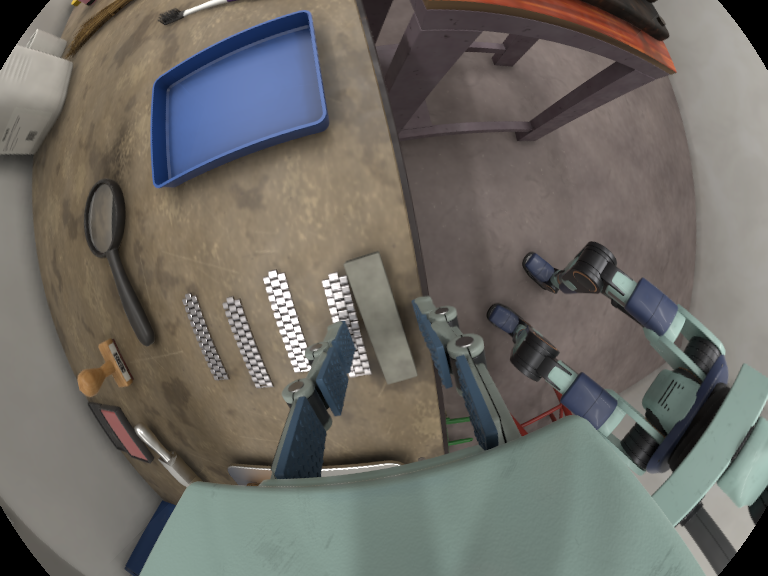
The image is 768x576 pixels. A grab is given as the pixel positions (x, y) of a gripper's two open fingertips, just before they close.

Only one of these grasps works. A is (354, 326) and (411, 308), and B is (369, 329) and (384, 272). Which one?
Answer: A

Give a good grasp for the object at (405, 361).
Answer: [[353, 328], [414, 310]]

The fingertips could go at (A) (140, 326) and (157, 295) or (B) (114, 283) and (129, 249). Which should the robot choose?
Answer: B

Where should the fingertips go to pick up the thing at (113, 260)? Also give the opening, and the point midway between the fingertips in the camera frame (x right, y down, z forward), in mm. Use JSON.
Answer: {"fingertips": [[112, 279], [136, 262]], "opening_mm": 56, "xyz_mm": [-265, -17, 178]}

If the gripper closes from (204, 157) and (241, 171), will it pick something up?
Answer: No

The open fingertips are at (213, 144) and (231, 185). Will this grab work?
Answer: Yes

